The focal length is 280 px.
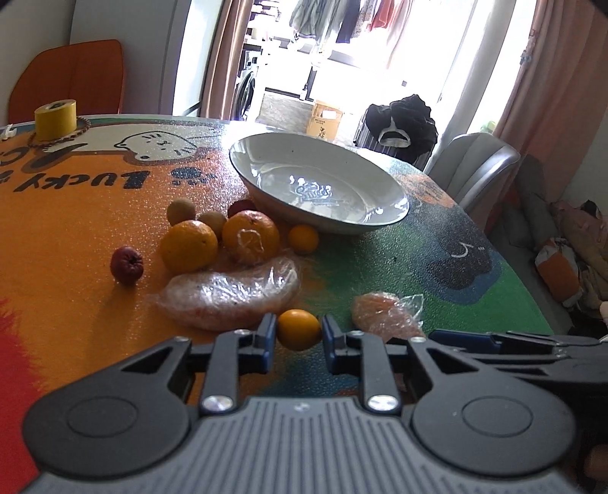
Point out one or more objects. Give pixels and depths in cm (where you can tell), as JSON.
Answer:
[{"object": "small orange citrus fruit", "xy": [298, 328], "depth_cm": 13.6}, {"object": "table", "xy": [436, 243], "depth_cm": 32.8}, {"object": "wrinkled red fruit", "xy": [127, 265], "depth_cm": 15.8}, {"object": "yellow tape roll", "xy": [54, 119]}]

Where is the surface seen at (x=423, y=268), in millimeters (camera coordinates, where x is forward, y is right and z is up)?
(278, 131, -15)

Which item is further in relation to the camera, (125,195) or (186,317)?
(125,195)

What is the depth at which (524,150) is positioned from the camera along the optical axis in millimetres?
1210

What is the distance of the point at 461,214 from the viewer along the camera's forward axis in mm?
433

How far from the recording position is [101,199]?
0.726ft

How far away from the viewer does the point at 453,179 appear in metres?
1.285

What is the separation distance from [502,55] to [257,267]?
1.809 m

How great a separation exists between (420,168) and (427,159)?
0.235 ft

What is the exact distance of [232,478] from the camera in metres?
0.037

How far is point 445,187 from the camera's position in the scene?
4.403 feet

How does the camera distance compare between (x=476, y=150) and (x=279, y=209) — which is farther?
(x=476, y=150)

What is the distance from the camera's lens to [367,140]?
1483mm

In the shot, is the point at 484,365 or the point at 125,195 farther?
the point at 125,195

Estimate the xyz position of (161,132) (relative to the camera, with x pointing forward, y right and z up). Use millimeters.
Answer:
(369, -212, 187)

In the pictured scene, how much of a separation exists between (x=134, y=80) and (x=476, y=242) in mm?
1073

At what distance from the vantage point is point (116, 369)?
2.56 inches

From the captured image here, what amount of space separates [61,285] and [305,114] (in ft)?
9.680
